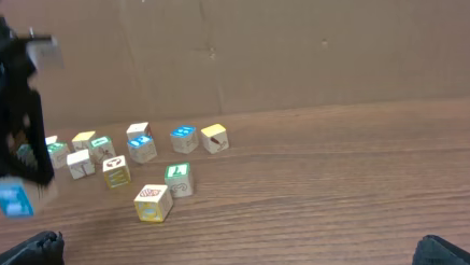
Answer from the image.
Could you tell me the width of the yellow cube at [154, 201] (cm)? ~4.3 centimetres
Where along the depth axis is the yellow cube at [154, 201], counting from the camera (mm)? ~389 millimetres
